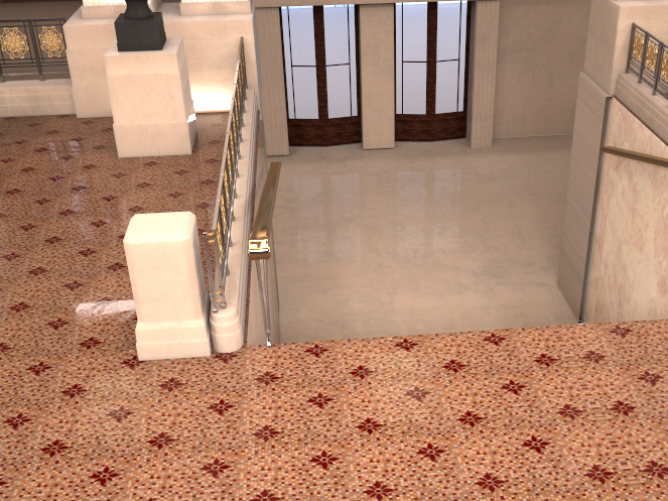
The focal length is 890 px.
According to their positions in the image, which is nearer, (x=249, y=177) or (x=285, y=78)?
(x=249, y=177)

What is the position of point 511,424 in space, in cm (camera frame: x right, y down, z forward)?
(98, 96, 479)

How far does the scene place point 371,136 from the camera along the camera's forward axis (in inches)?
689

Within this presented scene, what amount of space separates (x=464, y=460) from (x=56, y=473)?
83.6 inches

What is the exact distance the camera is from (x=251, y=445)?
4.73 meters

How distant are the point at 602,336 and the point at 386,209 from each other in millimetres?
9576

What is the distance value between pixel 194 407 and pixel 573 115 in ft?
47.7

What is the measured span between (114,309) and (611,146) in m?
6.11

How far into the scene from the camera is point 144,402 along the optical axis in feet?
16.8

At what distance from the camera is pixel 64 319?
6.05 metres

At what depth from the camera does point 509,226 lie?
561 inches

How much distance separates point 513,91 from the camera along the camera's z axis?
17699 mm

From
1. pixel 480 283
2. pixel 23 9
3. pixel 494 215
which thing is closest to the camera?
pixel 480 283

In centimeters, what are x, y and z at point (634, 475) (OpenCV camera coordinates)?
(153, 114, 436)

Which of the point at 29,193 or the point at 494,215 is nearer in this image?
the point at 29,193

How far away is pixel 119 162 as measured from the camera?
28.6 ft

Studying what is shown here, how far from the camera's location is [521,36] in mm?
17256

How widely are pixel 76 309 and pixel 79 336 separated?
0.36 metres

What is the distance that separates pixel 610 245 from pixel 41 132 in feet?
21.1

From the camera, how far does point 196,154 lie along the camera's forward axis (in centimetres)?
886

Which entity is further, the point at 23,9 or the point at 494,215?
the point at 23,9

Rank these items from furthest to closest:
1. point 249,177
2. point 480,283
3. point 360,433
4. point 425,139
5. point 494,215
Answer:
point 425,139, point 494,215, point 480,283, point 249,177, point 360,433

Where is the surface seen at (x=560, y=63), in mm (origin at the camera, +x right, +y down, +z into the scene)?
(4404, -3612, 17502)
